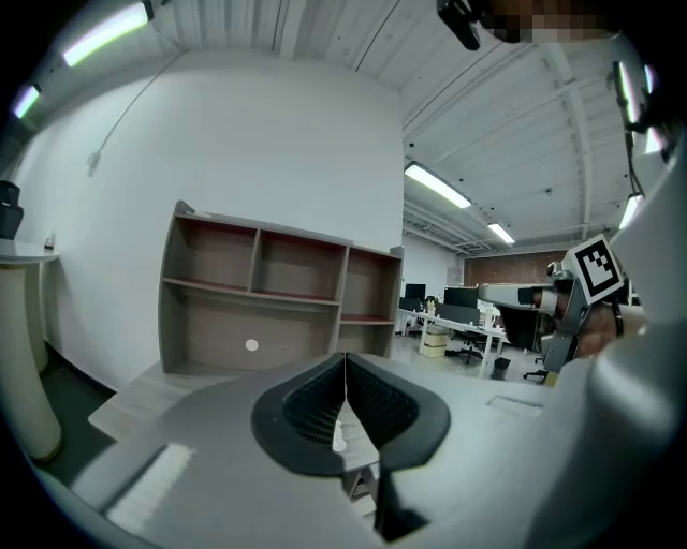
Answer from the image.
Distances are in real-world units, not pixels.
1. Between point (x=464, y=166) and point (x=451, y=204), what's the distance?
1.05 m.
2. Tell me the distance from the viewpoint to point (x=349, y=297).
0.70 m.
3. Verify: point (x=488, y=264) has smaller depth from the camera than point (x=274, y=238). Yes or no?
No.
4. Based on this photo, what's the distance between point (x=349, y=297) and point (x=274, y=238)?
0.39 m.
5. What's the spatial distance between point (x=487, y=222) and point (x=487, y=273)?
2.16 m.
6. From the camera, how far is point (x=464, y=166)?
1.67 m.
7. For this image, determine the depth of point (x=487, y=222).
2.63 m.
8. From the camera, how far is point (x=487, y=273)?
3.93 m.
